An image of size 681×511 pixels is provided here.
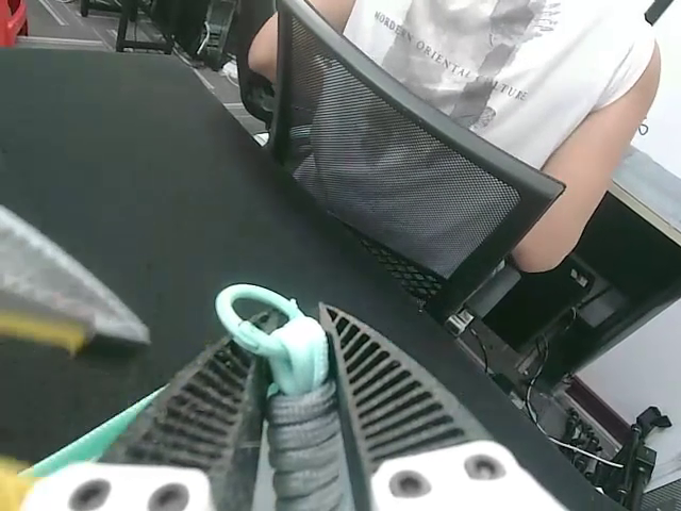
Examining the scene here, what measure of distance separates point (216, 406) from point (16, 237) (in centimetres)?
7.3

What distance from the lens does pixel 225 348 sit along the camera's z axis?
11.1cm

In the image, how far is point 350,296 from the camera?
1.737 feet

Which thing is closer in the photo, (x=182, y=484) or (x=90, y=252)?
(x=182, y=484)

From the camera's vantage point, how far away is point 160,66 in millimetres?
724

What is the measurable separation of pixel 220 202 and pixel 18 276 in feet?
1.446

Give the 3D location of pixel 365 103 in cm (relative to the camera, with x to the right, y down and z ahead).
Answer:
(3.6, -16.7, 55.8)

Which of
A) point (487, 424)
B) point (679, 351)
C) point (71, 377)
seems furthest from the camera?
point (679, 351)

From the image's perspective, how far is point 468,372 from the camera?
524 mm

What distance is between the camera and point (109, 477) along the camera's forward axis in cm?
7.1

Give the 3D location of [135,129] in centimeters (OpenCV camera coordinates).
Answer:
(-24.0, -14.4, 58.6)

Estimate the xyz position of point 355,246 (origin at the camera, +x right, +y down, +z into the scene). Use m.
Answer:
(0.027, -0.002, 0.602)

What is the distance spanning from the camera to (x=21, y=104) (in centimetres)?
53.0

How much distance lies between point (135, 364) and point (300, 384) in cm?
30.1

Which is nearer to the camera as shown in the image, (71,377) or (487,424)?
(71,377)

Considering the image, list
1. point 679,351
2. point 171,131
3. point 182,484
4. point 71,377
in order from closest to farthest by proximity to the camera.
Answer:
point 182,484, point 71,377, point 171,131, point 679,351

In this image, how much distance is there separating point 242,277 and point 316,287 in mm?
82

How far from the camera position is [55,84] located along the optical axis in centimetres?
58.3

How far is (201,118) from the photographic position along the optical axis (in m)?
0.666

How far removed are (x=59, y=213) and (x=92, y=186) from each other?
0.171ft

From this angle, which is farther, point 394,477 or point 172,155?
point 172,155

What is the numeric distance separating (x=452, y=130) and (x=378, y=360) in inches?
17.18

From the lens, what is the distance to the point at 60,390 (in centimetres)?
33.2
